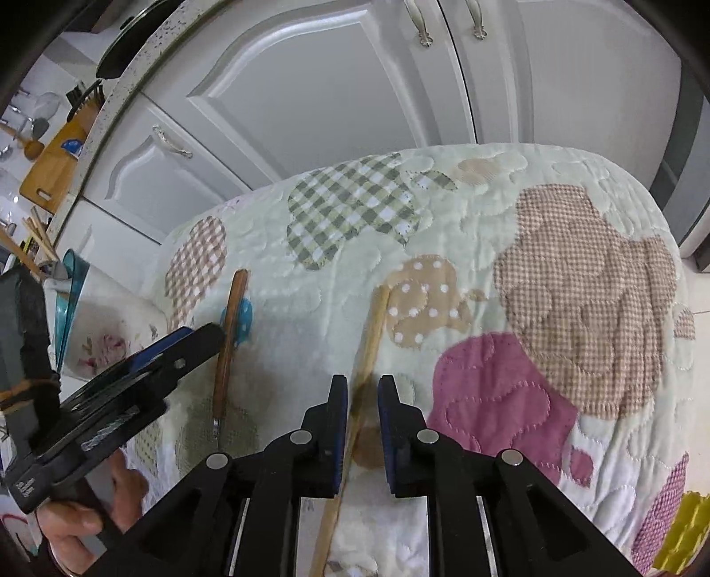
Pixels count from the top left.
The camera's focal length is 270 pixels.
Prompt: From where the camera stands, is point <506, 240> or point <431, 183> closer?
Response: point <506, 240>

Prompt: From where the camera stands, is point <516, 177> or point <568, 452> closer?
Response: point <568, 452>

Prompt: From where the camera stands, is point <245, 447> or point <420, 425> closer?
Response: point <420, 425>

